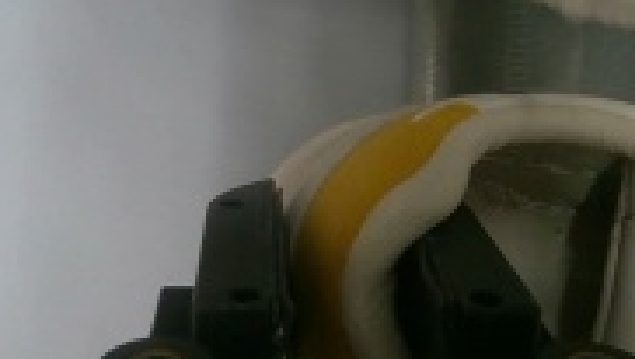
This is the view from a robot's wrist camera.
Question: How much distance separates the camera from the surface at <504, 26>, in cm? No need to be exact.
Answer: 18cm

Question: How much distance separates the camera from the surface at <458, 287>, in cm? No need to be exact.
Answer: 8cm

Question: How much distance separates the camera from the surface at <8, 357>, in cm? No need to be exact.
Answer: 15cm

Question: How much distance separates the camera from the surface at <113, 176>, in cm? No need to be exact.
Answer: 16cm

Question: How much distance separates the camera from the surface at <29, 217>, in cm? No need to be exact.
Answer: 15cm

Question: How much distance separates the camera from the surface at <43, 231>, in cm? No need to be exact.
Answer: 16cm

